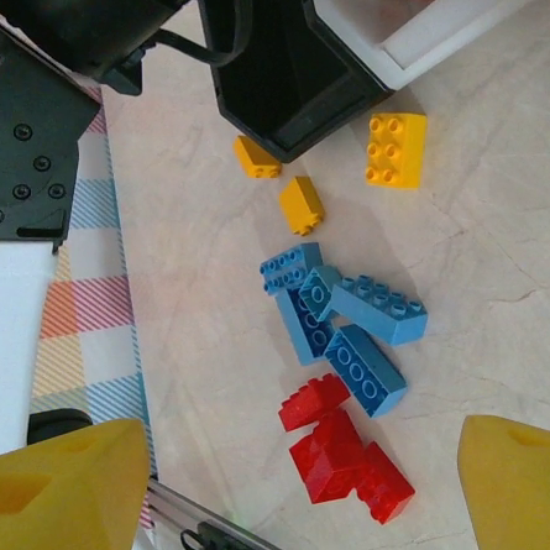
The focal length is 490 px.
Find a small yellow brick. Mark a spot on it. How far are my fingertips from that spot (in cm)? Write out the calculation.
Where the fingertips would meet: pixel (301, 441), depth ≈ 9.3 cm
Small yellow brick: pixel (258, 163), depth ≈ 42.7 cm
Forward = object depth - fingertip depth = 42.7 - 9.3 = 33.4 cm
Right of the fingertips ≈ -3.2 cm
Down from the fingertips ≈ -11.9 cm
Distance = sqrt(forward^2 + right^2 + down^2) = sqrt(33.4^2 + (-3.2)^2 + (-11.9)^2) = 35.6 cm
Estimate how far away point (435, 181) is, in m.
0.315
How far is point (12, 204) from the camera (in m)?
0.193
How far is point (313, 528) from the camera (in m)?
0.456
